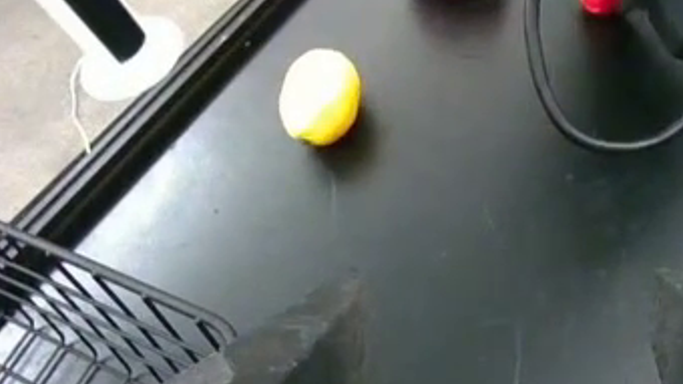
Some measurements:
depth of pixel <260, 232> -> Around 42.3 cm
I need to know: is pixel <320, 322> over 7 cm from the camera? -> Yes
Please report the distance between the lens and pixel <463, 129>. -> Around 41.2 cm
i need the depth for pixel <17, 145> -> Around 191.0 cm
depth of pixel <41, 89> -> Around 201.5 cm
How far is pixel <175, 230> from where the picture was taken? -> Around 44.7 cm
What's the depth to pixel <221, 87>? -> Around 50.6 cm
